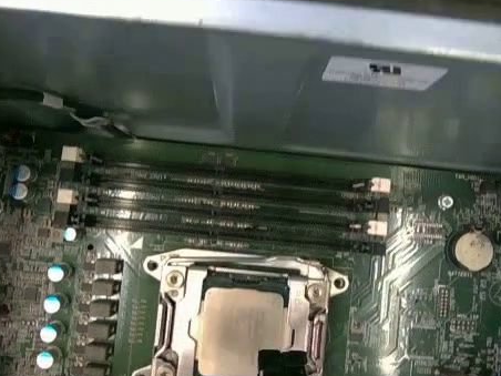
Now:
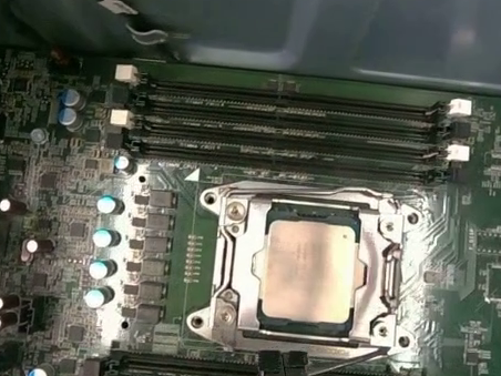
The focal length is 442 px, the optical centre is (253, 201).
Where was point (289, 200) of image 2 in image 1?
[225, 267]
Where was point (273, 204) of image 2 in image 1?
[209, 272]
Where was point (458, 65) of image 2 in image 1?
[377, 147]
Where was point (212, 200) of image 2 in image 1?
[154, 266]
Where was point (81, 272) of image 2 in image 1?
[34, 333]
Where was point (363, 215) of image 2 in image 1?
[292, 282]
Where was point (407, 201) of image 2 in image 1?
[334, 266]
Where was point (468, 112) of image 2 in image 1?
[387, 190]
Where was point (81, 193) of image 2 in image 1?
[34, 260]
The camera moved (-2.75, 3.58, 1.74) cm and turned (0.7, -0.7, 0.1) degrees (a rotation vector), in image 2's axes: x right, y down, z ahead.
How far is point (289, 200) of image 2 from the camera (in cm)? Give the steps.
Match in image 1: (225, 267)
Lens distortion: small
Corrected for the turn = (225, 267) rotated by (-0.7, 0.7, -0.1) degrees = (230, 273)
Parallax in y = 273 - 200 = 73 px
Pixels from centre = 273 - 201 = 72 px
Depth = (focal length * move down - pixels from centre * move ahead) / parallax = (442 * 3.58 - 72 * 1.74) / 73 = (1582.36 - 125.28) / 73 = 1457.08 / 73 = 20.0 cm
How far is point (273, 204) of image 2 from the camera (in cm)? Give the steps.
Match in image 1: (209, 272)
Lens distortion: small
Corrected for the turn = (209, 272) rotated by (-0.7, 0.7, -0.1) degrees = (214, 278)
Parallax in y = 278 - 204 = 74 px
Pixels from centre = 278 - 201 = 77 px
Depth = (focal length * move down - pixels from centre * move ahead) / parallax = (442 * 3.58 - 77 * 1.74) / 74 = (1582.36 - 133.98) / 74 = 1448.38 / 74 = 19.6 cm
